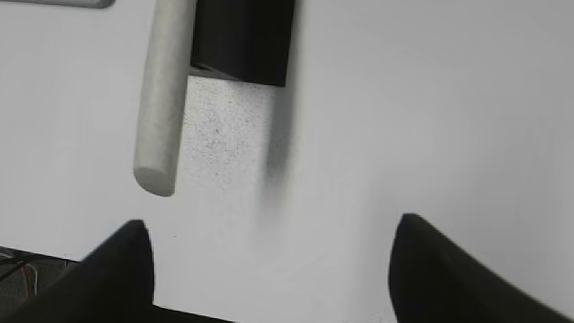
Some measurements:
Going by the picture from the wrist, should the gripper shift up or shift down to point at the handle?
1: up
2: down
Answer: 1
Compute the lateral displacement of the handle from the center of the fingertips.
1: left 4.8 cm
2: right 4.8 cm
Answer: 1
What is the projected distance from the fingertips to the handle along the approach direction?
1: 10.9 cm
2: 5.0 cm
Answer: 1
